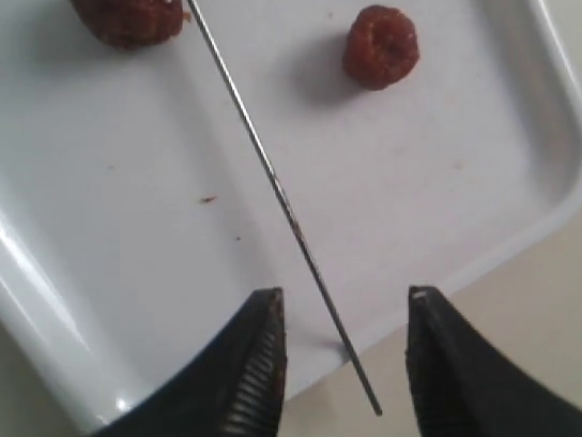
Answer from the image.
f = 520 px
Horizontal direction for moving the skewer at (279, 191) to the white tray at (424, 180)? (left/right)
right
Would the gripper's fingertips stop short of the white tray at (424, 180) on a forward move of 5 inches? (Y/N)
N
